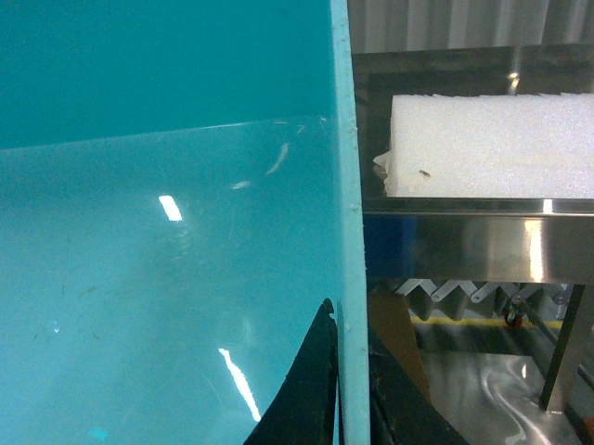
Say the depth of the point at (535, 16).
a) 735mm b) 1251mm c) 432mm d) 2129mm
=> b
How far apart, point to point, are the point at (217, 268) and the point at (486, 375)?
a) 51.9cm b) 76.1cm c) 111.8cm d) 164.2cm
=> c
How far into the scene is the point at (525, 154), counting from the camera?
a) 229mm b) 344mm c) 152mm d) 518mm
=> b
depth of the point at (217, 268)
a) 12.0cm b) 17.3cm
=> b
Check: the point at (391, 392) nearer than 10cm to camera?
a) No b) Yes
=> b
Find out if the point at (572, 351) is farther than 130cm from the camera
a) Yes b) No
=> b
